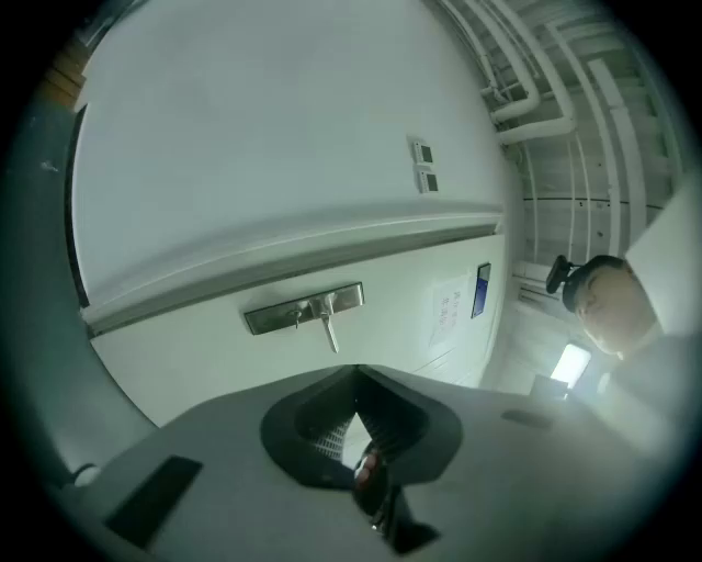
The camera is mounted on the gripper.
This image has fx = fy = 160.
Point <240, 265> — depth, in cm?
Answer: 42.8
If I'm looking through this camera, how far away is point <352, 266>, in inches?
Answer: 19.8
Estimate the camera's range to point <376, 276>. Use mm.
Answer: 541
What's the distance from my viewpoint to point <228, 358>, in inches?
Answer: 17.4
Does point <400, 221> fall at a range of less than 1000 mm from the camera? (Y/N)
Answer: Y
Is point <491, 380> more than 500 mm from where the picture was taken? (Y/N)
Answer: Y
